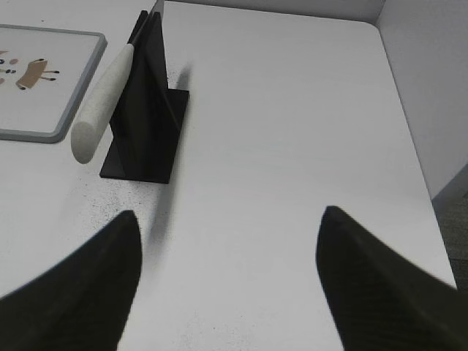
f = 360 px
Query: Tell me the width of the handle in the real world. Give it in inches.
Result: around 0.8 inches
Query: how far away is the handle from the camera in this shot
Give it in inches.
Result: around 9.9 inches
